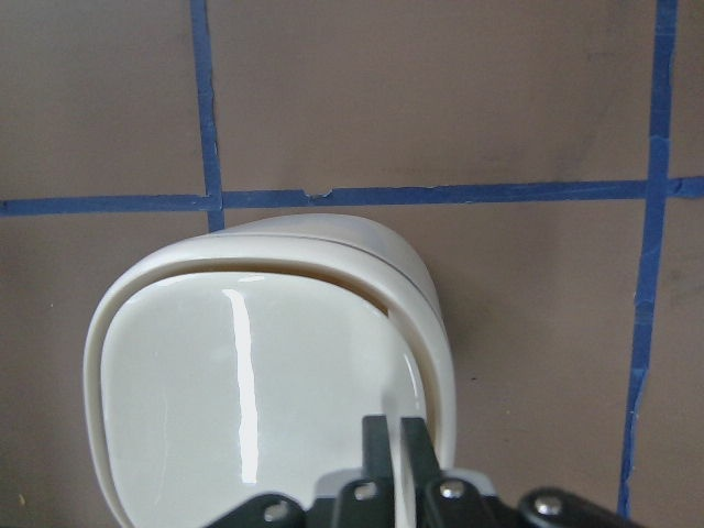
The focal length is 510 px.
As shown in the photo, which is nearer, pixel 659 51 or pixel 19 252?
pixel 659 51

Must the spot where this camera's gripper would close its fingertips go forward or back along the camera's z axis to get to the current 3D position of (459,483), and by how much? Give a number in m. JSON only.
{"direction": "back", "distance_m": 0.045}

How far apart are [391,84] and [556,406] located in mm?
208

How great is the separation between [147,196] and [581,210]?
0.813ft

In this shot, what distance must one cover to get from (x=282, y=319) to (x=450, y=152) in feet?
0.521

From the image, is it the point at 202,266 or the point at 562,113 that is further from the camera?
the point at 562,113

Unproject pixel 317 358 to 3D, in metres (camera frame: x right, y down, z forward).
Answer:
(-0.013, 0.031, 0.162)

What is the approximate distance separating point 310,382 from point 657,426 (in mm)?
236

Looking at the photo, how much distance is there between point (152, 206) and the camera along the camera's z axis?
303mm

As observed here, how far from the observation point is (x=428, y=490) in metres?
0.114

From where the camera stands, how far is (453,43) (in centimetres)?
26.6

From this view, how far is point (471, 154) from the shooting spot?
10.87 inches

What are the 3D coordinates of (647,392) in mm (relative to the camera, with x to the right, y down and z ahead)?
(165, 75, 291)

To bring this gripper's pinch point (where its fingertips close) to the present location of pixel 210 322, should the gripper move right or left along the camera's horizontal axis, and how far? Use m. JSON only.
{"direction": "left", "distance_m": 0.058}

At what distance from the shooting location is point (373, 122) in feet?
0.915

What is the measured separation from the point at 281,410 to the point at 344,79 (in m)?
0.184

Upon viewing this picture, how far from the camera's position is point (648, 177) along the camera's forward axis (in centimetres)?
26.7

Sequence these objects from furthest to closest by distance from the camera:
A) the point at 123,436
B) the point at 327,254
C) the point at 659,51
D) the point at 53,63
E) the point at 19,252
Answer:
the point at 19,252, the point at 53,63, the point at 659,51, the point at 123,436, the point at 327,254

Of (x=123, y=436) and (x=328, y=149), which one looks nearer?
(x=123, y=436)

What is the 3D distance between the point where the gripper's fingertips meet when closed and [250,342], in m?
0.057

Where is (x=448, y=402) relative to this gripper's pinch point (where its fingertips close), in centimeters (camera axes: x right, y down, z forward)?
(1.9, -1.4, 0.7)

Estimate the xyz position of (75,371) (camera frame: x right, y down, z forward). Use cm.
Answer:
(-18.6, 7.3, 33.3)

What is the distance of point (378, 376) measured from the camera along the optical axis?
16.2 cm

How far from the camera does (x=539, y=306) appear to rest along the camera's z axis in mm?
288

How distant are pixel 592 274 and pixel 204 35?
252mm

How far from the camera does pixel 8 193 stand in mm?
311

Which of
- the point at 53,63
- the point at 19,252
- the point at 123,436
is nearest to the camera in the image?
the point at 123,436
